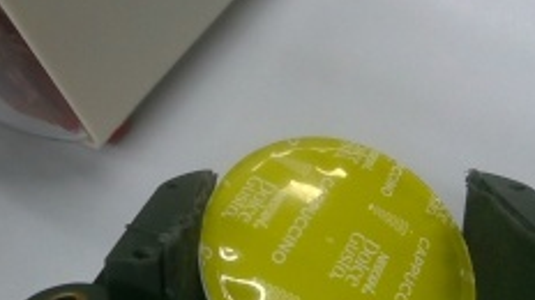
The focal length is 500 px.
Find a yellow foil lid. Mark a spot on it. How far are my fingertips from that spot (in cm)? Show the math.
Where the fingertips would meet: at (334, 202), depth ≈ 11.2 cm
Yellow foil lid: at (337, 275), depth ≈ 8.6 cm
Forward = object depth − fingertip depth = 8.6 − 11.2 = -2.6 cm
Right of the fingertips ≈ -0.1 cm
Down from the fingertips ≈ 1.1 cm
Straight-line distance = √(forward² + right² + down²) = √((-2.6)² + (-0.1)² + 1.1²) = 2.8 cm
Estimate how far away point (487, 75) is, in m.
0.197
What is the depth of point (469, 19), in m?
0.213
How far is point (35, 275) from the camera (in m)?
0.164
